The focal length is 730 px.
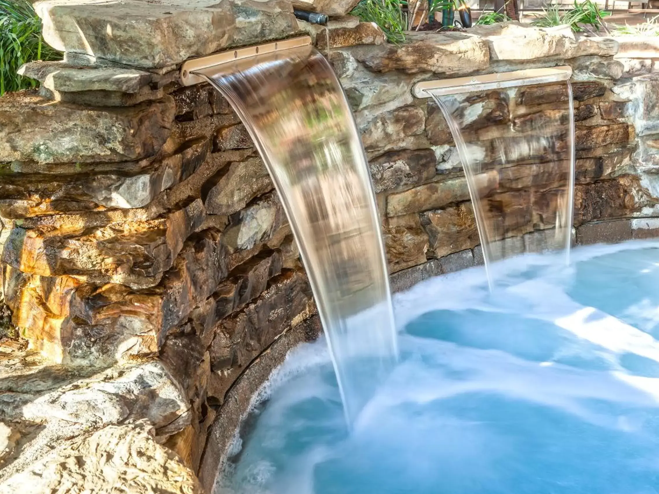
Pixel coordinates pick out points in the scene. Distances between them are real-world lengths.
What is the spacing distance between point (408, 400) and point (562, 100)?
86.9 inches

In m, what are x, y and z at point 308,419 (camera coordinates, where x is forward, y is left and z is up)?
(3.02, 0.09, -0.70)

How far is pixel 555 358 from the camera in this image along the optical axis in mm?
3441

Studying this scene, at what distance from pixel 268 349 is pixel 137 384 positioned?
3.58 feet

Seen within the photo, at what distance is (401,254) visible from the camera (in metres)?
4.04

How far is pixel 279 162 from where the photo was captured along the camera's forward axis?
9.22ft

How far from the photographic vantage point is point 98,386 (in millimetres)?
2140

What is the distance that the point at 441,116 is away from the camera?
4052 millimetres

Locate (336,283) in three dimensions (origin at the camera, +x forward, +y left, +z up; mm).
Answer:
(3152, -32, -155)

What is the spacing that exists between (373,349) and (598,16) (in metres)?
3.94

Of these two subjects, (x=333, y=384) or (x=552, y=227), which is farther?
(x=552, y=227)

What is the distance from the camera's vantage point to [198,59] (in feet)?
8.71

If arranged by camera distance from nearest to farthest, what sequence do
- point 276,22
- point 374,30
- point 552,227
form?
point 276,22, point 374,30, point 552,227

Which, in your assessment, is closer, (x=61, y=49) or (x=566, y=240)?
(x=61, y=49)

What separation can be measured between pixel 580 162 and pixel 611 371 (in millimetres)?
1637

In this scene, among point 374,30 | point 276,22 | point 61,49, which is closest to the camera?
point 61,49

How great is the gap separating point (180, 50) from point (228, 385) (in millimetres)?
1281

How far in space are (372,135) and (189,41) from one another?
1448mm

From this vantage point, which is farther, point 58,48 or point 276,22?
point 276,22

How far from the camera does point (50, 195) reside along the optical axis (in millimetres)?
2377

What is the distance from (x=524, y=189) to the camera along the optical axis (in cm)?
434

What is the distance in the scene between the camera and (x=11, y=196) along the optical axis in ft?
7.78

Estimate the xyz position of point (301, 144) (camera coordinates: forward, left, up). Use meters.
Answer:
(3.01, 0.12, 0.42)
